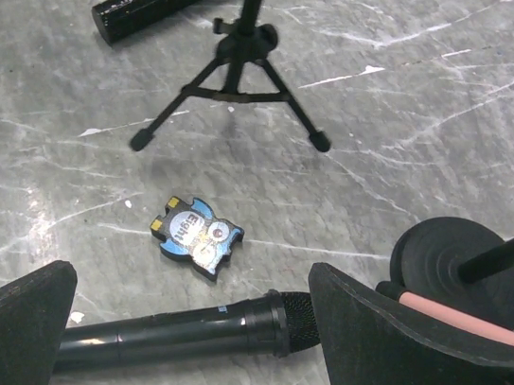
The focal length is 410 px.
Robot self-check: advance 10 centimeters in gripper direction; still short of the all-black microphone at pixel (265, 324)?
A) No
B) Yes
A
Gripper needs to go left or right to reach the tripod stand at pixel (248, 43)?
A) left
B) right
B
To grab the all-black microphone at pixel (265, 324), do I steer left or right?
A) left
B) right
B
Suppose you drive the end effector forward by 14 centimeters. Would you still come up short of the tripod stand at pixel (248, 43)?
A) Yes
B) No
A
Align with the round-base stand at pixel (443, 241): left or right?
A) right
B) left
A
How far is the round-base stand at pixel (443, 241) beyond where the jaws currently end, along the gripper axis?
A) 13.0 centimeters
B) 6.1 centimeters
A
